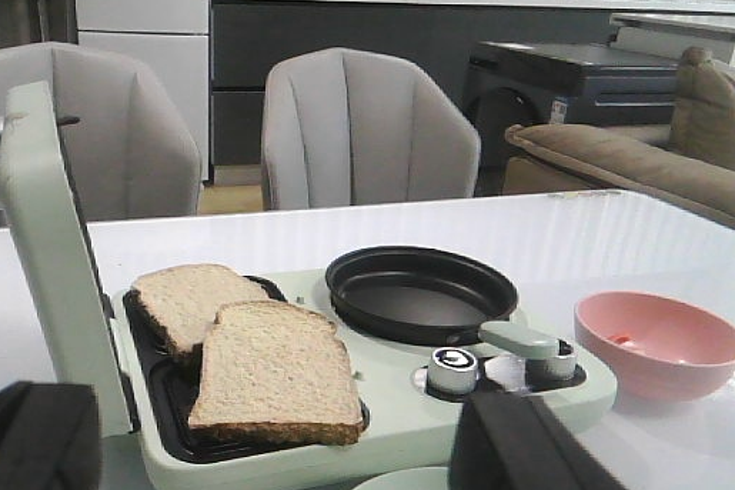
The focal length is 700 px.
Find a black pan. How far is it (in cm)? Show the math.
Location: (410, 295)
Opposite edges: (328, 288), (516, 305)
Size in the image = √((516 − 328)² + (305 − 288)²) = 189 px
Physical size ≈ 15.8 cm
Depth = focal length × physical size ÷ size in the image = 700 × 15.8 ÷ 189 = 58.5 cm
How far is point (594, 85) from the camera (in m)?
1.983
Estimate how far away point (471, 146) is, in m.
1.428
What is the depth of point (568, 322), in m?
0.726
